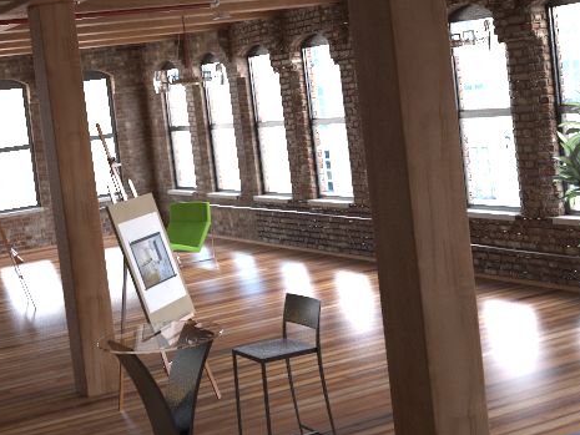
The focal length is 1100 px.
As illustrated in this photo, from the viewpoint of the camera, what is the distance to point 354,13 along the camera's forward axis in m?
4.72

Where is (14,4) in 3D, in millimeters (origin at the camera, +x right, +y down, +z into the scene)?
(-2124, -1647, 8319)

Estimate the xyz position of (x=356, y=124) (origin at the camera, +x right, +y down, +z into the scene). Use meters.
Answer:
(0.78, -1.12, 13.35)

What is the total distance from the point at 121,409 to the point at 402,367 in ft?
12.6

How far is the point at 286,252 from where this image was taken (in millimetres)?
14868

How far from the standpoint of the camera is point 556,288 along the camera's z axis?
1089 cm

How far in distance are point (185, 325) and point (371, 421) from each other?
159cm

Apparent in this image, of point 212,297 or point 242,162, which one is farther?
point 242,162

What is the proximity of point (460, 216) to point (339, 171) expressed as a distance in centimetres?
939

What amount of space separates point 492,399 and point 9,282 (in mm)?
8842

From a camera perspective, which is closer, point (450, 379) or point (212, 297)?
point (450, 379)

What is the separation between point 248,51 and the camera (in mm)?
15579

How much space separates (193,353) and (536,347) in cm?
348

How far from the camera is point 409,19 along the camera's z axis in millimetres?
4567

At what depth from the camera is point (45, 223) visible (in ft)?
58.6

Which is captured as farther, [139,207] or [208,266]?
[208,266]

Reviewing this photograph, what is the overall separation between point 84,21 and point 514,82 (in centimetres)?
443

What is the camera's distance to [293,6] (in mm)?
12914

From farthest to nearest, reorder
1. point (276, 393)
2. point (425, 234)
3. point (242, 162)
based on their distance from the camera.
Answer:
point (242, 162), point (276, 393), point (425, 234)

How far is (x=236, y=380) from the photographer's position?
22.0 ft

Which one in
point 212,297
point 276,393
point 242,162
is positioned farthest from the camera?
point 242,162

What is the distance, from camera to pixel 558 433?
6.85m

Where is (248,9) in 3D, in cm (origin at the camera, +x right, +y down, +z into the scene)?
(-47, -236, 1246)
